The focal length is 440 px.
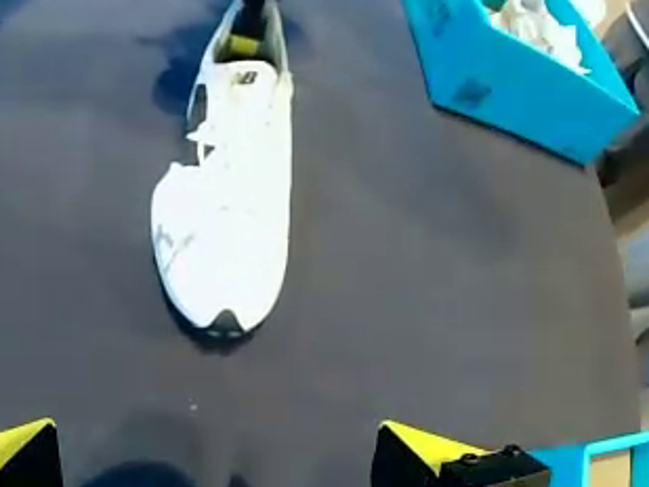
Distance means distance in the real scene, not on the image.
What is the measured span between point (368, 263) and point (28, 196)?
312 millimetres

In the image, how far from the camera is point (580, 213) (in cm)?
56.6

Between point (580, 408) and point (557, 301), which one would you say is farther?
point (557, 301)

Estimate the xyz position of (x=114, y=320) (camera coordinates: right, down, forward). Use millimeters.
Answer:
(-158, 58, 306)

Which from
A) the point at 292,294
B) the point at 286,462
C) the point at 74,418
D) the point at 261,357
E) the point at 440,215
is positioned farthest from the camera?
the point at 440,215

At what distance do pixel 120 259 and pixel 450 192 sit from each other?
34.8cm

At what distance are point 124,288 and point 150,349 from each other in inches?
2.11

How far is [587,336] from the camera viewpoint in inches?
18.62

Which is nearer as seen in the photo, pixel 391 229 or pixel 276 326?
pixel 276 326

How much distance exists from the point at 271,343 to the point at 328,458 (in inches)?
4.08

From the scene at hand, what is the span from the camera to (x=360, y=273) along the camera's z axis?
39.6 cm

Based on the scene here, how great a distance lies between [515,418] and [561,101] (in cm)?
39.1

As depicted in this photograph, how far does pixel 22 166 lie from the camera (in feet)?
1.08

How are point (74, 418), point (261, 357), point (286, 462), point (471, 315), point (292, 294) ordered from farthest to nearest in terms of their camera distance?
point (471, 315) → point (292, 294) → point (261, 357) → point (286, 462) → point (74, 418)

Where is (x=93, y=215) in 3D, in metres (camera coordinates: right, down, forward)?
(-0.192, -0.026, 0.335)

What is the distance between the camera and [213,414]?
303 millimetres

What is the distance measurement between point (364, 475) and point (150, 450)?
0.17 m

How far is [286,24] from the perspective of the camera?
52.5cm

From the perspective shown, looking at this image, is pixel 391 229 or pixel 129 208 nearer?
pixel 129 208

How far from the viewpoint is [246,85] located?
325 millimetres

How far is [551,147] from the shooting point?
59.2cm

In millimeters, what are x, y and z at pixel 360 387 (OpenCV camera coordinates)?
(33, 116, 351)

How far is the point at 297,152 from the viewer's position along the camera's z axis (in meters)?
0.43
